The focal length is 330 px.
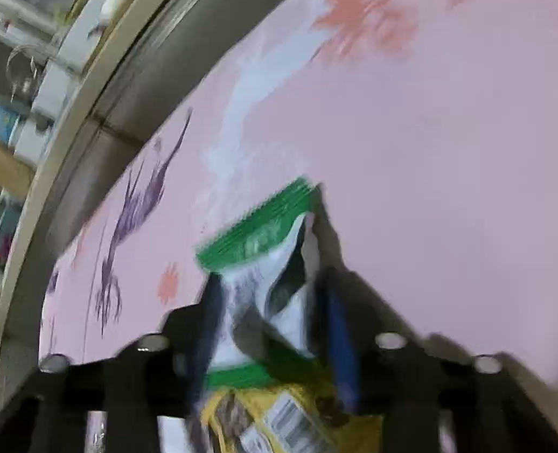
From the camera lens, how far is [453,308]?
0.092 metres

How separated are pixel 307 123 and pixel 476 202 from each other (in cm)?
10.6

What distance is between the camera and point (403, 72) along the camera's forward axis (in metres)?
0.134

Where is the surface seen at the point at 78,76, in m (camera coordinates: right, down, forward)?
(-0.616, -0.449, 0.797)

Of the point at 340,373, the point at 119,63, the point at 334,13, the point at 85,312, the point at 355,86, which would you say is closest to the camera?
the point at 340,373

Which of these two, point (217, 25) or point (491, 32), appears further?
point (217, 25)

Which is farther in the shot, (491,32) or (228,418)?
(228,418)

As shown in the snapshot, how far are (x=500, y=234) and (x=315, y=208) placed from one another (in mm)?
83

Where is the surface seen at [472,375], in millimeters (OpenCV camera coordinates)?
(49, 39, 67)

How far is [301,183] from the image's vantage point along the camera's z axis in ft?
0.511

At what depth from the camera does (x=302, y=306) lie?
0.336 ft

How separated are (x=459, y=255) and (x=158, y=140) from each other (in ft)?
1.205

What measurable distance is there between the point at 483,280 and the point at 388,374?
0.044 meters

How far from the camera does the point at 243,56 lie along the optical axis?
27.9 centimetres

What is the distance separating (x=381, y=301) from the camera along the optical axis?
0.365 ft

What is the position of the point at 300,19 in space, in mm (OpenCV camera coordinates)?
(18, -163, 224)

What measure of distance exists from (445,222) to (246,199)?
0.118 meters

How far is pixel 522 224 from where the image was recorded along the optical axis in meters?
0.082

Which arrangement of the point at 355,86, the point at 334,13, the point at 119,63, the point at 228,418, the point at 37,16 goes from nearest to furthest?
the point at 228,418, the point at 355,86, the point at 334,13, the point at 119,63, the point at 37,16

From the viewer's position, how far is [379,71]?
0.478 ft

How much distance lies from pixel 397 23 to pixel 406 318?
14.7cm

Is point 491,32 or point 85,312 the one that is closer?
point 491,32

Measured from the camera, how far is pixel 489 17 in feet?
0.335
